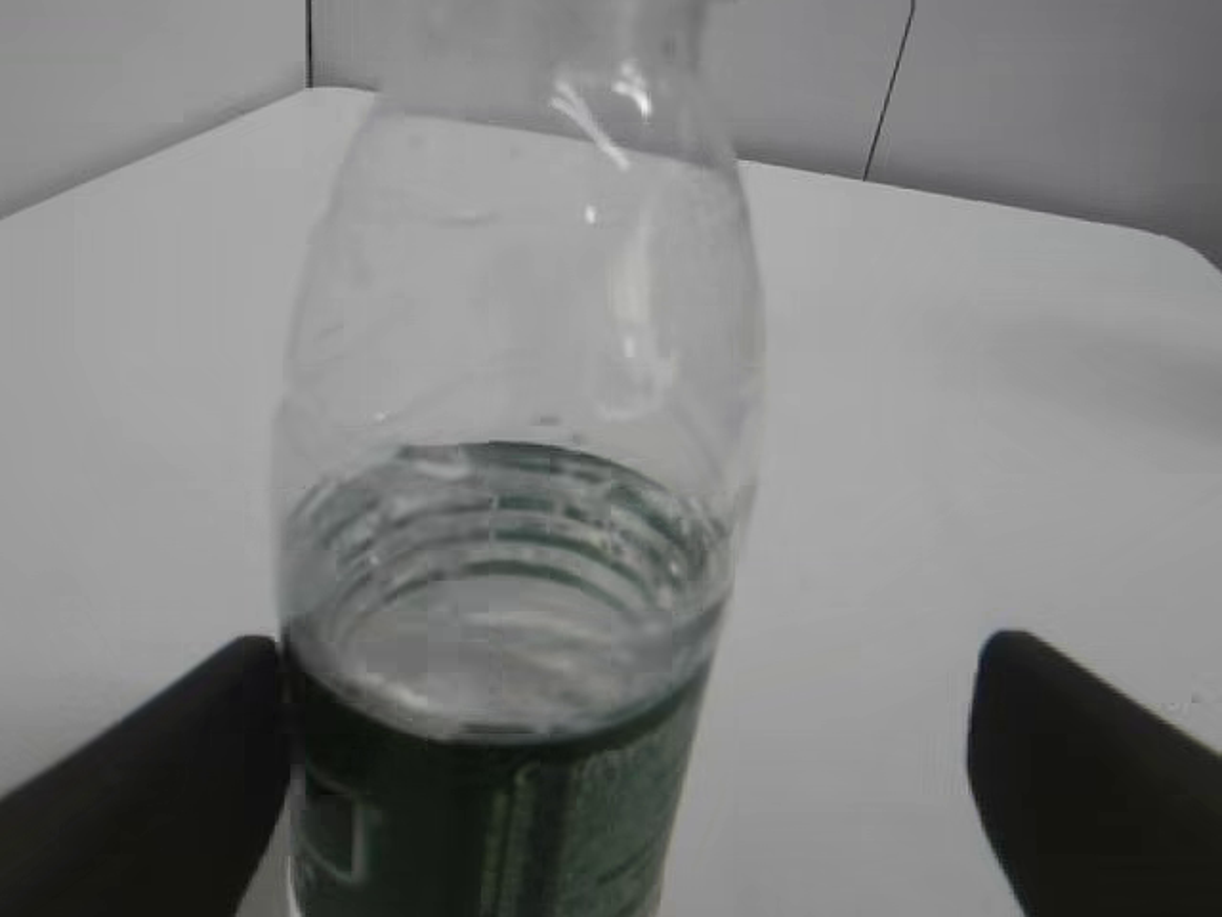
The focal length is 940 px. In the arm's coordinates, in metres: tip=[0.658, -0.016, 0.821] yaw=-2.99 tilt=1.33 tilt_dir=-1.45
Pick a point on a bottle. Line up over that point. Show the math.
Bottle: at (520, 415)
Where the gripper would land: (632, 704)
Offset right in the image ≈ -0.025 m
Offset up in the image ≈ 0.190 m
Image right, in the arm's axes = (cos(yaw), sin(yaw)) = (cos(-2.99), sin(-2.99)) = (-0.989, -0.151)
Image up, in the arm's axes = (-sin(yaw), cos(yaw)) = (0.151, -0.989)
Move = offset right × image right + offset up × image up = -0.025 × (-0.989, -0.151) + 0.190 × (0.151, -0.989) = (0.053, -0.184) m
Goal = tip + move = (0.658, -0.016) + (0.053, -0.184) = (0.711, -0.200) m
Length of the move = √(0.053² + (-0.184)²) = 0.191 m
Lined up before the move (within 0.02 m)? 0.191 ≥ 0.02, so no
